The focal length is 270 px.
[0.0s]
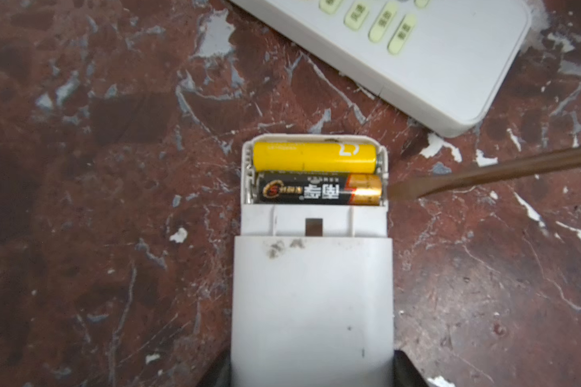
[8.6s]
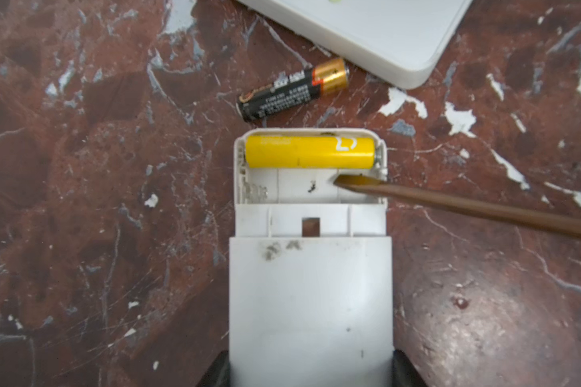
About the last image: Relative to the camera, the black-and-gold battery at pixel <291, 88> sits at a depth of 9.8 cm.
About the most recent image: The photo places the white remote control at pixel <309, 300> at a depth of 8.4 cm.
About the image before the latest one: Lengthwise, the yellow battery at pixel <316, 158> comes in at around 4.3 cm.
